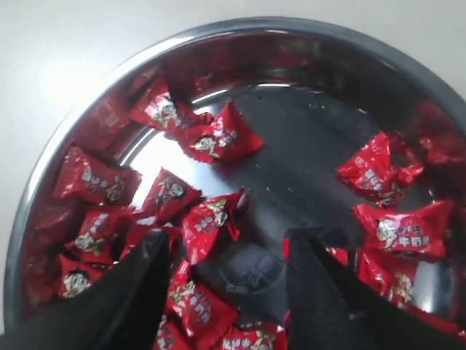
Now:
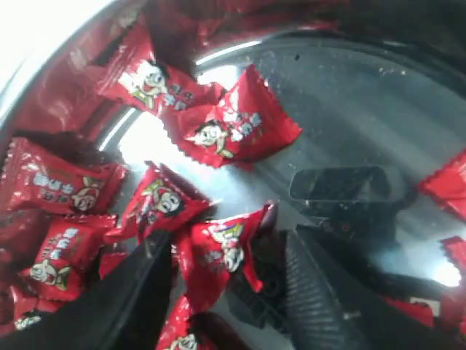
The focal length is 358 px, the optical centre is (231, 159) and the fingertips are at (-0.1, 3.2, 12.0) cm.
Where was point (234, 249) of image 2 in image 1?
[222, 212]
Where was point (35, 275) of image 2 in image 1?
[79, 243]
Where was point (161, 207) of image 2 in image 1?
[171, 193]
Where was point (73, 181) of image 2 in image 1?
[108, 178]
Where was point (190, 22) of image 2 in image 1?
[190, 76]
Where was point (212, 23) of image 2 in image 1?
[205, 77]
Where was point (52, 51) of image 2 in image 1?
[103, 91]
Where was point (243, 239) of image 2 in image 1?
[227, 207]
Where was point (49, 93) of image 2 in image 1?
[98, 117]
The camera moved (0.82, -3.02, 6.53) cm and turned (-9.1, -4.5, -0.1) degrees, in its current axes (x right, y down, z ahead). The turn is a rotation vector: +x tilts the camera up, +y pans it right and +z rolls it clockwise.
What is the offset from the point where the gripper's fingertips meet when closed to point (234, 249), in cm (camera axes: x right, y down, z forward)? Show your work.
Same point in image 1: (222, 212)
Lens distortion: small
Without the rotation = (222, 212) rotated by (9.1, 4.5, 0.1) degrees = (250, 155)
Parallax in y = 155 - 249 = -94 px
Pixels from centre = 155 - 159 = -4 px
Depth = (focal length * move down - pixels from centre * move ahead) / parallax = (358 * (-3.02) - (-4) * 6.53) / (-94) = (-1081.16 - (-26.12)) / (-94) = -1055.04 / (-94) = 11.2 cm
Right of the camera = (x - centre x) * depth / focal length = (234 - 231) * 11.2 / 358 = 0.1 cm
Down from the camera = (y - centre y) * depth / focal length = (249 - 159) * 11.2 / 358 = 2.8 cm
From the fingertips = (right, down, depth) - fingertips = (0.1, 2.8, 11.2) - (-0.1, 3.2, 12.0) = (0.2, -0.4, -0.8) cm
Would the fingertips close on that exact spot? yes
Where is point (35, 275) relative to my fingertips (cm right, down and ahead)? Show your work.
Same point in image 1: (79, 243)
Lens distortion: small
Without the rotation = (79, 243) rotated by (9.1, 4.5, 0.1) degrees = (114, 183)
Parallax in y = 183 - 275 = -92 px
Pixels from centre = 183 - 159 = 24 px
Depth = (focal length * move down - pixels from centre * move ahead) / parallax = (358 * (-3.02) - 24 * 6.53) / (-92) = (-1081.16 - 156.72) / (-92) = -1237.88 / (-92) = 13.5 cm
Right of the camera = (x - centre x) * depth / focal length = (35 - 231) * 13.5 / 358 = -7.4 cm
Down from the camera = (y - centre y) * depth / focal length = (275 - 159) * 13.5 / 358 = 4.4 cm
From the fingertips = (right, down, depth) - fingertips = (-7.4, 4.4, 13.5) - (-0.1, 3.2, 12.0) = (-7.3, 1.2, 1.5) cm
Would the fingertips close on that exact spot? no
